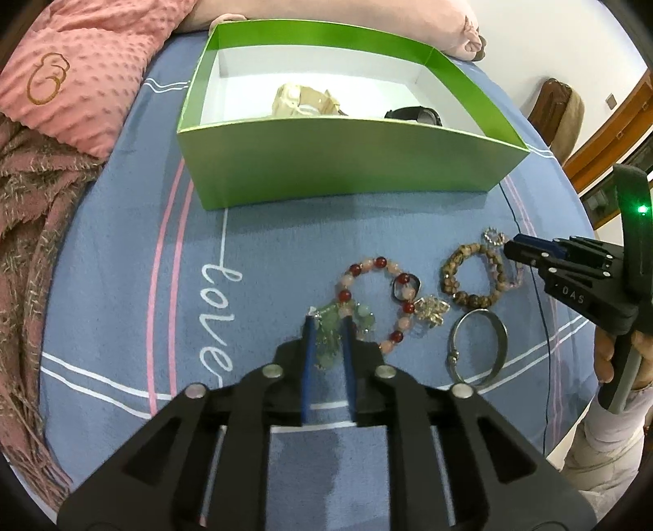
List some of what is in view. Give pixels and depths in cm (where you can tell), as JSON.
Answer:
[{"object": "pink pillow", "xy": [82, 69]}, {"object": "brown wooden bead bracelet", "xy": [469, 278]}, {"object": "silver bangle", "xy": [480, 347]}, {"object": "green box", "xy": [326, 163], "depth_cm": 14.3}, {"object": "cream watch", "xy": [302, 102]}, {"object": "black watch", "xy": [414, 114], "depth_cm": 22.0}]

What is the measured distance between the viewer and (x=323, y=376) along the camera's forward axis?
134 millimetres

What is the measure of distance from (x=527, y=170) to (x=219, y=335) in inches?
17.38

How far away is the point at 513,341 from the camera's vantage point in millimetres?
166

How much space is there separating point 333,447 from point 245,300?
104 millimetres

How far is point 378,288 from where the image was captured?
0.161 metres

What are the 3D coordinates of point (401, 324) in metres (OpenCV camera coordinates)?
(0.049, 0.042, 0.154)

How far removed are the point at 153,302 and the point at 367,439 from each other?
0.156 m

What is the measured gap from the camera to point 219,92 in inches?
7.99

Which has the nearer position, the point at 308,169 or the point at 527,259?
the point at 308,169

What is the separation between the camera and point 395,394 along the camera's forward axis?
0.065 metres

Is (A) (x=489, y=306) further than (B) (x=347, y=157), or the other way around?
(A) (x=489, y=306)

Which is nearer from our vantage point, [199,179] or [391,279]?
[199,179]

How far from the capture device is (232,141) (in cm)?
10.8

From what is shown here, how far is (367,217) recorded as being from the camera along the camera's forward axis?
179 mm

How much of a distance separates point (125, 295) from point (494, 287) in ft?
0.925

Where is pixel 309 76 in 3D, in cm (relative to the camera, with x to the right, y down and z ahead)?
(-2.0, -21.9, 24.0)

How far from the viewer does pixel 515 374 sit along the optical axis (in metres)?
0.155
